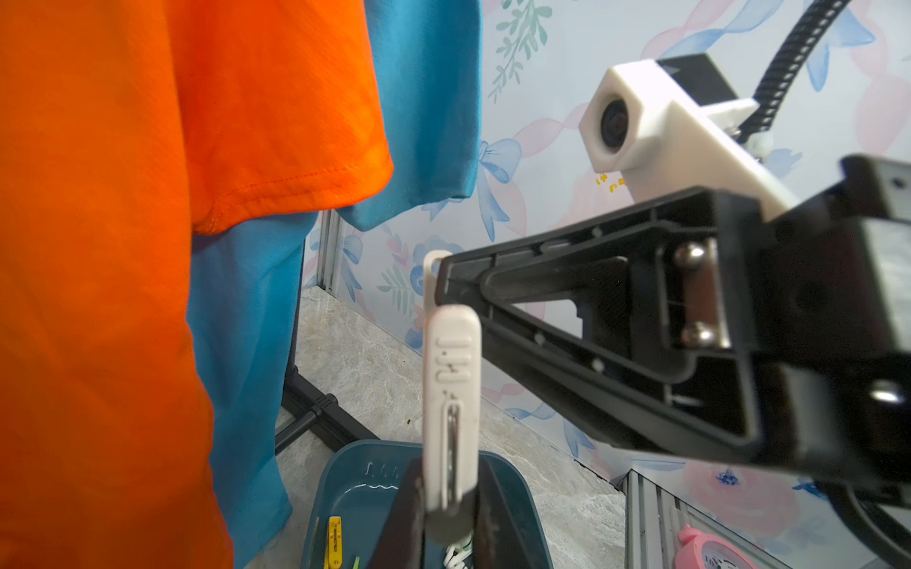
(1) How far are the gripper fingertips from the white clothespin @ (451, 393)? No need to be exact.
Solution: 0.03 metres
